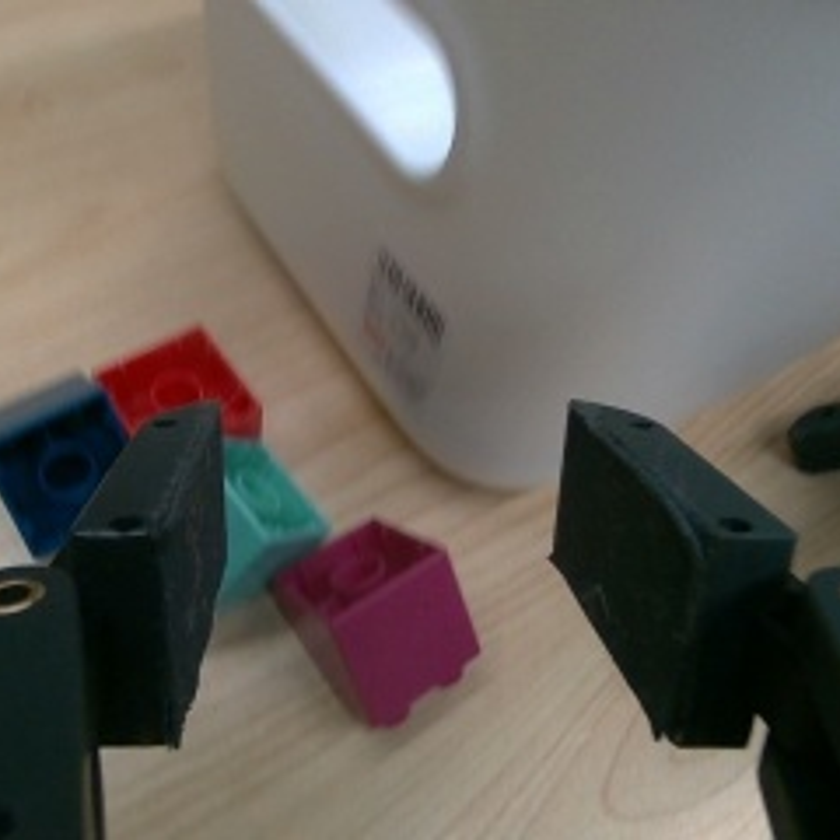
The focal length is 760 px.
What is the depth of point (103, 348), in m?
0.220
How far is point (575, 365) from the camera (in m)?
0.148
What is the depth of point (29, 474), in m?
0.177
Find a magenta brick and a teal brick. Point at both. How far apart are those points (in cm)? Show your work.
Magenta brick: at (383, 614), depth ~ 16.0 cm
Teal brick: at (267, 509), depth ~ 17.9 cm
Gap in the image plane ~ 3.2 cm
Depth gap = 17.9 - 16.0 = 1.9 cm
Total distance = sqrt(gap in the image plane**2 + depth gap**2) = sqrt(3.2**2 + 1.9**2) = 3.7 cm
